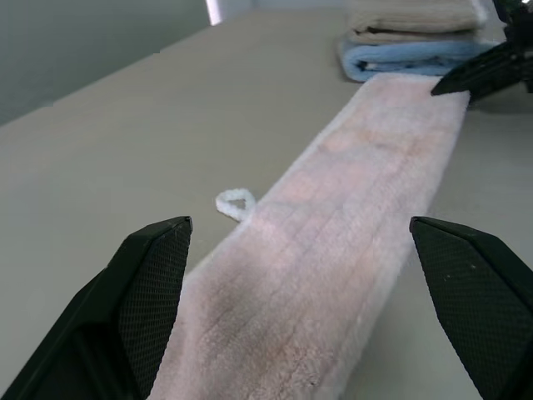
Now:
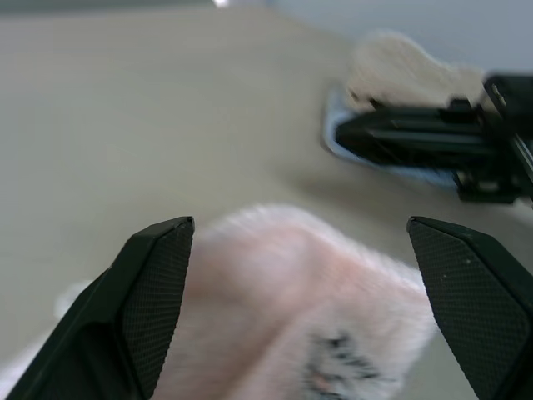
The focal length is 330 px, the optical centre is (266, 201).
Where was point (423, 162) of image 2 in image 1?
moved
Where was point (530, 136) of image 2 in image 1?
out of view
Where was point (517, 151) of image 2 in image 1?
out of view
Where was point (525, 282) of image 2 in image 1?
on the gripper
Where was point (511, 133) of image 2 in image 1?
out of view
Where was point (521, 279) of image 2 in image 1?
on the gripper
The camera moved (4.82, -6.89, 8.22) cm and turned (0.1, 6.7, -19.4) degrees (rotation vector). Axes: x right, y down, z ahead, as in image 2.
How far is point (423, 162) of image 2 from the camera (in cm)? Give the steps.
Match in image 1: it moved, so can't triangulate
Depth by eye ~ 17.9 cm
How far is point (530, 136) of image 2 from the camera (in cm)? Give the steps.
Match in image 1: out of view, so can't triangulate
Depth by eye ~ 14.5 cm
